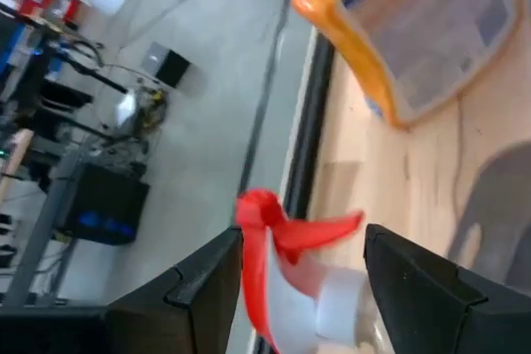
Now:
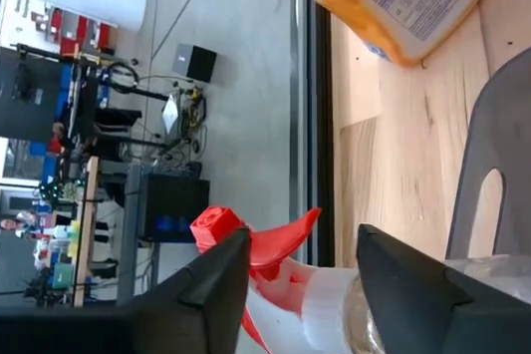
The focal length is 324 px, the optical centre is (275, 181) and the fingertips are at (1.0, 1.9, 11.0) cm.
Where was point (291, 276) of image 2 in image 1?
[309, 266]
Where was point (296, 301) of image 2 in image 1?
[312, 288]
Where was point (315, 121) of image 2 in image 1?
[304, 150]
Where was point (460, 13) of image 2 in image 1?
[446, 98]
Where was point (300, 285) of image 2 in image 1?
[317, 275]
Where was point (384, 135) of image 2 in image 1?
[364, 180]
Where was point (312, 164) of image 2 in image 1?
[294, 188]
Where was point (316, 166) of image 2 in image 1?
[297, 192]
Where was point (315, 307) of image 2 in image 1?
[331, 295]
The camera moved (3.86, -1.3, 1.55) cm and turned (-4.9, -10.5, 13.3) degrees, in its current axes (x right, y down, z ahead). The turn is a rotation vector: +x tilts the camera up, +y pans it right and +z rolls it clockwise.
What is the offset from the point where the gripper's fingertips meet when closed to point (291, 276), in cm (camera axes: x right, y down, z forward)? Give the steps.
Same point in image 1: (309, 266)
Lens distortion: small
Without the rotation = (309, 266) rotated by (4.9, 10.5, -13.3) degrees = (385, 223)
Disparity in x = 385 - 291 = 94 px
Pixels from centre = 385 - 275 = 110 px
Depth = (focal length * move right - pixels from centre * move ahead) / disparity = (324 * 3.86 - 110 * 1.55) / 94 = (1250.64 - 170.5) / 94 = 1080.14 / 94 = 11.5 cm
Right of the camera = (x - centre x) * depth / focal length = (291 - 275) * 11.5 / 324 = 0.6 cm
Down from the camera = (y - centre y) * depth / focal length = (276 - 181) * 11.5 / 324 = 3.4 cm
From the fingertips = (right, down, depth) - fingertips = (0.6, 3.4, 11.5) - (1.0, 1.9, 11.0) = (-0.4, 1.5, 0.5) cm
Would the fingertips close on that exact spot? maybe
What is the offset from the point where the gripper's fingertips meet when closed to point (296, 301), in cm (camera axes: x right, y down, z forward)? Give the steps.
Same point in image 1: (312, 288)
Lens distortion: small
Without the rotation = (312, 288) rotated by (4.9, 10.5, -13.3) degrees = (393, 244)
Disparity in x = 393 - 296 = 97 px
Pixels from centre = 393 - 275 = 118 px
Depth = (focal length * move right - pixels from centre * move ahead) / disparity = (324 * 3.86 - 118 * 1.55) / 97 = (1250.64 - 182.9) / 97 = 1067.74 / 97 = 11.0 cm
Right of the camera = (x - centre x) * depth / focal length = (296 - 275) * 11.0 / 324 = 0.7 cm
Down from the camera = (y - centre y) * depth / focal length = (301 - 181) * 11.0 / 324 = 4.1 cm
From the fingertips = (right, down, depth) - fingertips = (0.7, 4.1, 11.0) - (1.0, 1.9, 11.0) = (-0.3, 2.2, 0.0) cm
Would the fingertips close on that exact spot? no
